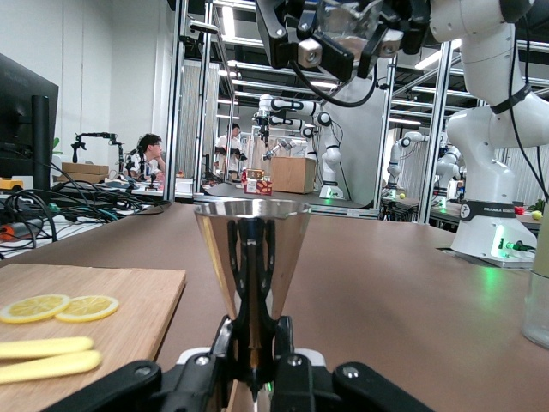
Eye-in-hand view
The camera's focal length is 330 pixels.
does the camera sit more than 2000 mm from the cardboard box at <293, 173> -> Yes.
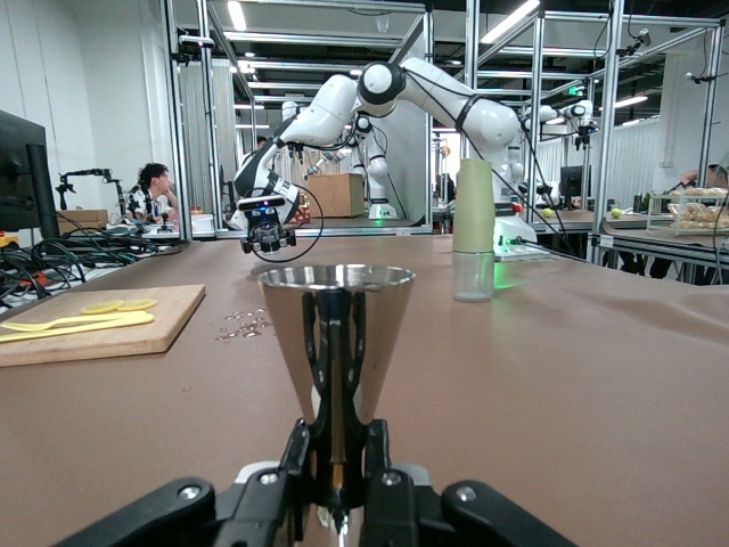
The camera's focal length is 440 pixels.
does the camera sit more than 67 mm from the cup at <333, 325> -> Yes.
